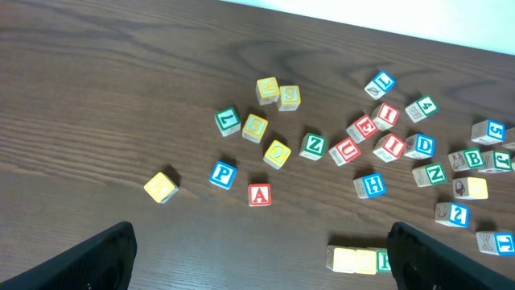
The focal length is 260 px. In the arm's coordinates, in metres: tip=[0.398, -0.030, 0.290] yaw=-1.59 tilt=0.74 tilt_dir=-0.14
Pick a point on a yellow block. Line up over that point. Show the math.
Yellow block: at (365, 258)
Where the gripper would land: (235, 224)
Offset right in the picture ≈ 0.176 m
Offset up in the picture ≈ -0.042 m
Picture right, in the arm's axes = (cos(yaw), sin(yaw)) = (cos(-1.59), sin(-1.59)) = (-0.019, -1.000)
Picture up, in the arm's axes = (-sin(yaw), cos(yaw)) = (1.000, -0.019)
Move = offset right × picture right + offset up × picture up = 0.176 × (-0.019, -1.000) + (-0.042) × (1.000, -0.019) = (-0.045, -0.175) m
Goal = tip + move = (0.398, -0.030) + (-0.045, -0.175) = (0.353, -0.205) m
Length of the move = √((-0.045)² + (-0.175)²) = 0.181 m
Already lined up (within 0.02 m)? 0.181 ≥ 0.02, so no
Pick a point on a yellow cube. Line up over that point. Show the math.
Yellow cube: at (162, 188)
Where the gripper would land: (235, 224)
Offset right in the picture ≈ -0.101 m
Offset up in the picture ≈ 0.046 m
Picture right, in the arm's axes = (cos(yaw), sin(yaw)) = (cos(-1.59), sin(-1.59)) = (-0.019, -1.000)
Picture up, in the arm's axes = (-sin(yaw), cos(yaw)) = (1.000, -0.019)
Move = offset right × picture right + offset up × picture up = -0.101 × (-0.019, -1.000) + 0.046 × (1.000, -0.019) = (0.048, 0.100) m
Goal = tip + move = (0.398, -0.030) + (0.048, 0.100) = (0.446, 0.070) m
Length of the move = √(0.048² + 0.100²) = 0.111 m
Already lined up (within 0.02 m)? 0.111 ≥ 0.02, so no
